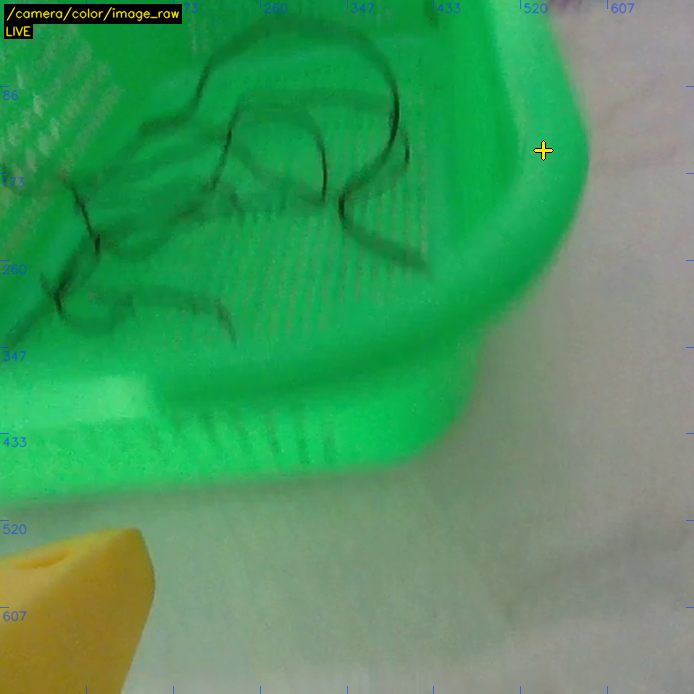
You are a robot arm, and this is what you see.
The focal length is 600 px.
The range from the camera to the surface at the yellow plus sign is 0.12 metres.
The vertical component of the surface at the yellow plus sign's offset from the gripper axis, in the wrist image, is 0.05 metres up.
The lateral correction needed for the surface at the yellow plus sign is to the right.
